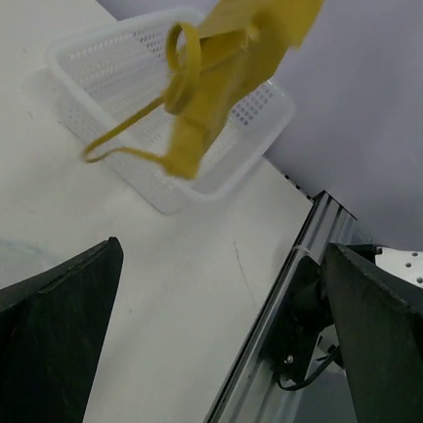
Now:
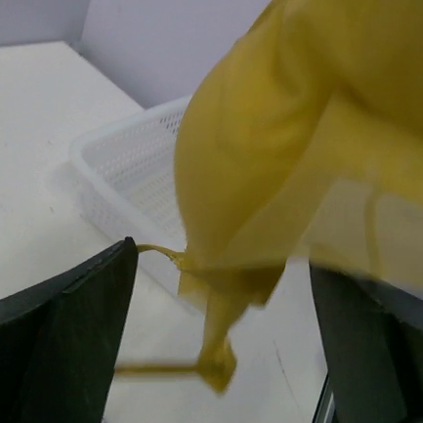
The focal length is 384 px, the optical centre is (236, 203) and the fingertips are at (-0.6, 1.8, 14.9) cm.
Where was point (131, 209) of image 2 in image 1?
[107, 117]
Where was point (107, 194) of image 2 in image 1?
[84, 102]
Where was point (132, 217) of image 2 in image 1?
[108, 125]
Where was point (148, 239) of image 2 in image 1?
[121, 143]
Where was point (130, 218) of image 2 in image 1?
[106, 126]
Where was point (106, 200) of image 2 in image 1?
[83, 108]
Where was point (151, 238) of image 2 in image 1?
[124, 142]
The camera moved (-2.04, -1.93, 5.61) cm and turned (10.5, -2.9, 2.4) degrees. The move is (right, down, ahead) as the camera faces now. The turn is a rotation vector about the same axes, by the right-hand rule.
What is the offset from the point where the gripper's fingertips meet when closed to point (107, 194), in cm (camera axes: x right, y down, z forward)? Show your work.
In image 1: (84, 102)
Lens distortion: too large to triangulate
Depth by eye ≈ 38.3 cm
Right of the camera = (x − centre x) × depth / focal length = (107 − 236) × 38.3 / 384 = -12.9 cm
Down from the camera = (y − centre y) × depth / focal length = (194 − 203) × 38.3 / 384 = -0.9 cm
From the fingertips = (right, down, depth) − fingertips = (-12.9, -0.9, 38.3) − (-0.6, 1.8, 14.9) = (-12.3, -2.7, 23.4) cm
Is that point where the fingertips would close? no
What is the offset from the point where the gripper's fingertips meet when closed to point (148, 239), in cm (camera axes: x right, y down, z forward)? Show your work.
In image 1: (121, 143)
Lens distortion: small, but there's too little parallax to triangulate reliably
Depth by eye ≈ 37.8 cm
Right of the camera = (x − centre x) × depth / focal length = (148 − 236) × 37.8 / 384 = -8.7 cm
Down from the camera = (y − centre y) × depth / focal length = (239 − 203) × 37.8 / 384 = 3.5 cm
From the fingertips = (right, down, depth) − fingertips = (-8.7, 3.5, 37.8) − (-0.6, 1.8, 14.9) = (-8.1, 1.7, 22.9) cm
Is that point where the fingertips would close? no
